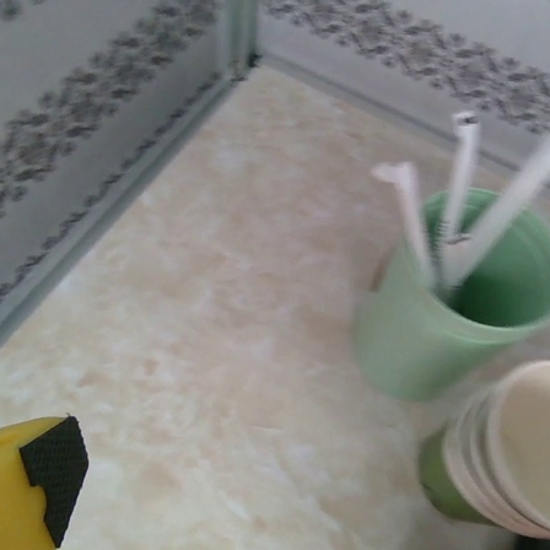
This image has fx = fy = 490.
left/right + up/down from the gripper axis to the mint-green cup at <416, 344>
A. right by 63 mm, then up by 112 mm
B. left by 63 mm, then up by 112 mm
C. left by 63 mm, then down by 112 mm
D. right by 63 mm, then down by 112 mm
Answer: D. right by 63 mm, then down by 112 mm
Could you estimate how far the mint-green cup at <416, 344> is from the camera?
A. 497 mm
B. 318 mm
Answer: B. 318 mm
